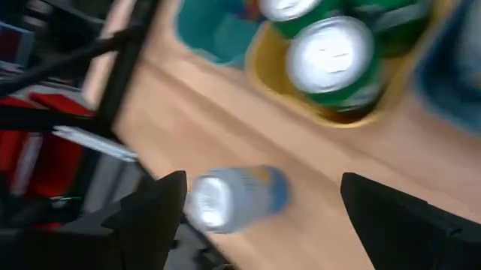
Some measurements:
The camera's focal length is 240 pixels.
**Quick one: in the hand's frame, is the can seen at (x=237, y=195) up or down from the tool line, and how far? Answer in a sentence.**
The TCP, moving up or down in the gripper frame to center on the can seen at (x=237, y=195), needs to go 7.0 cm down.

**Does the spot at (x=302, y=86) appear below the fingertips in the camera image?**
No.

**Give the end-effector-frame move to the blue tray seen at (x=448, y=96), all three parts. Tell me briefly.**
Approximately 17.9 cm right, 1.3 cm up and 12.4 cm forward.

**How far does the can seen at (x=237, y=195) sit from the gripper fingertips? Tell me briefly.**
approx 11.6 cm

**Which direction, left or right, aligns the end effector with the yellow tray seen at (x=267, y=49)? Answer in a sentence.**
I'm going with right.

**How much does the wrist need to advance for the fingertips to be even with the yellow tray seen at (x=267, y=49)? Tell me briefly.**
About 18.9 cm, forward only.

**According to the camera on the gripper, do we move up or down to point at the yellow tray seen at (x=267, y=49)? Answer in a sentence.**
It has to go up to point at the yellow tray seen at (x=267, y=49).

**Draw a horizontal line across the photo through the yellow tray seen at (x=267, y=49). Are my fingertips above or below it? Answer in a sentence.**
The fingertips appear below the yellow tray seen at (x=267, y=49) in the photo.

